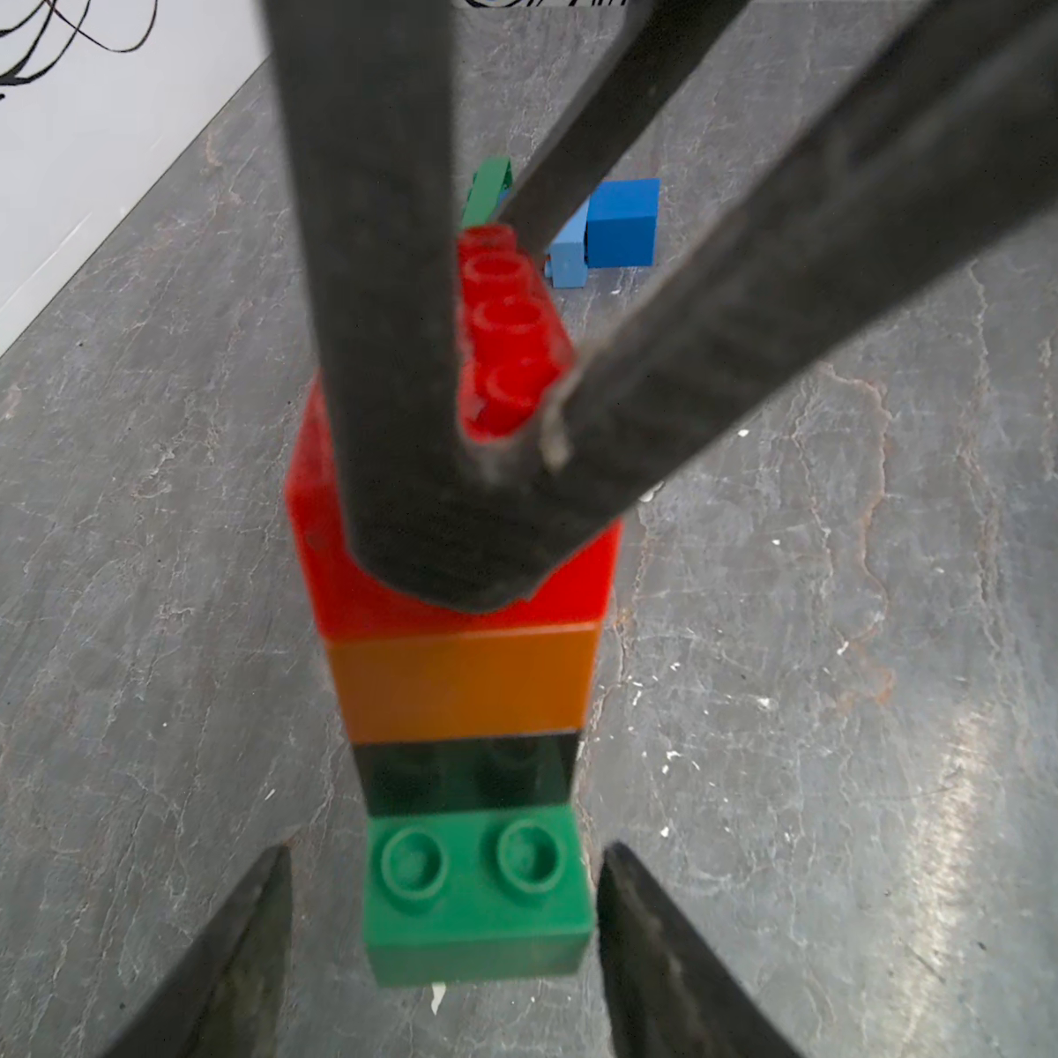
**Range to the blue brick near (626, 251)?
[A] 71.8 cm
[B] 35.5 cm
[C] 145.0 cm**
[B] 35.5 cm

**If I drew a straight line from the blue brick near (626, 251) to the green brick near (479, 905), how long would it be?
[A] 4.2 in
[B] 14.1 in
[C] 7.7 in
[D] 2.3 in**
[B] 14.1 in

